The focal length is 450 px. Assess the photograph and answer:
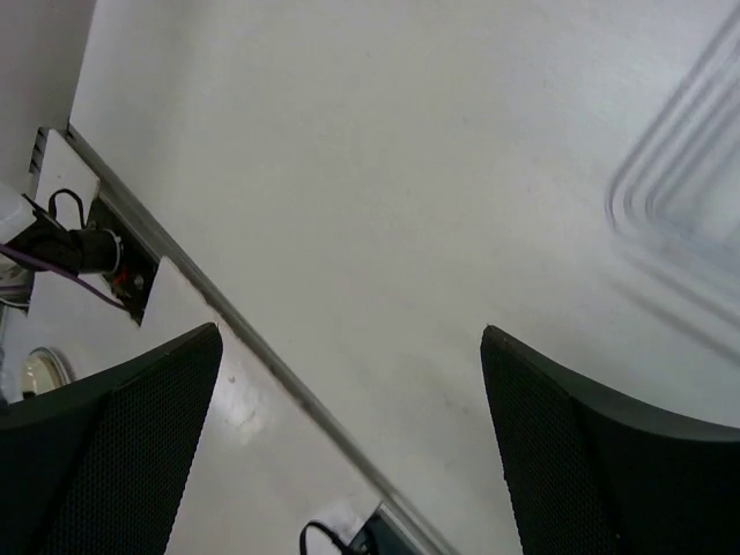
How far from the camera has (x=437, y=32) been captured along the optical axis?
36.2 cm

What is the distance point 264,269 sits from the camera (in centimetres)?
49.2

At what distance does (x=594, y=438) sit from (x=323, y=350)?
1.274 feet

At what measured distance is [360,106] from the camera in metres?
0.41

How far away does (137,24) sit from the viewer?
0.60 metres

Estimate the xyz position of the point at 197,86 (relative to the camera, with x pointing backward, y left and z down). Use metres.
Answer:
(-0.538, 0.207, -0.238)

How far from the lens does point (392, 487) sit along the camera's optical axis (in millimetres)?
414

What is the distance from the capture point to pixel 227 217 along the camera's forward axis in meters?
0.52

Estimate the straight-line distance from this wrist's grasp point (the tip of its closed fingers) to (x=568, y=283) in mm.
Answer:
224

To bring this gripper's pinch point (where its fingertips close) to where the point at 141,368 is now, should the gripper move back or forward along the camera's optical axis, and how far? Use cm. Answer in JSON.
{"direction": "back", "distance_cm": 4.8}

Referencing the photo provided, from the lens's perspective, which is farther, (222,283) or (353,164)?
(222,283)

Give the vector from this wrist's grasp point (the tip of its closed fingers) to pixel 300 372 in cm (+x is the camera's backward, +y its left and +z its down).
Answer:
(-32.2, 6.7, 7.5)

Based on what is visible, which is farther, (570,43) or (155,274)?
(155,274)

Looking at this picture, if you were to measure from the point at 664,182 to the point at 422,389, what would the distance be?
0.23 m

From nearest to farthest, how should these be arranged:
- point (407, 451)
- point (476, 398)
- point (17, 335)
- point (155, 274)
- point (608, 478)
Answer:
1. point (608, 478)
2. point (476, 398)
3. point (407, 451)
4. point (155, 274)
5. point (17, 335)

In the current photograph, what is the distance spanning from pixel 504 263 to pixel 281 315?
0.24 meters

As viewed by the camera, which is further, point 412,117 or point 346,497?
point 346,497

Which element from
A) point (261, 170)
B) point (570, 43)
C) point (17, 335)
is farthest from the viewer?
point (17, 335)

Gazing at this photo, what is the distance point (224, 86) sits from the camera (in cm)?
51.0

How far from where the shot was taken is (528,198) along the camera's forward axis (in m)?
0.33

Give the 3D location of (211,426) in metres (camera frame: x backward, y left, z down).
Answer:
(-0.552, 0.195, 0.173)

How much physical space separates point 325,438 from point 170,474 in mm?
352

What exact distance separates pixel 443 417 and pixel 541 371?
0.29m

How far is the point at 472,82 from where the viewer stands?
349 mm

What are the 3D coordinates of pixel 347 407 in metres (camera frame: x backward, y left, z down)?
(-0.438, 0.022, 0.119)

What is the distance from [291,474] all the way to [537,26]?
463 millimetres

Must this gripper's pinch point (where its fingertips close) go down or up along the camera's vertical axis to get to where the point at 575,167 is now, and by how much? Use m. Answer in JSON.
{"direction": "up", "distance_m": 0.098}
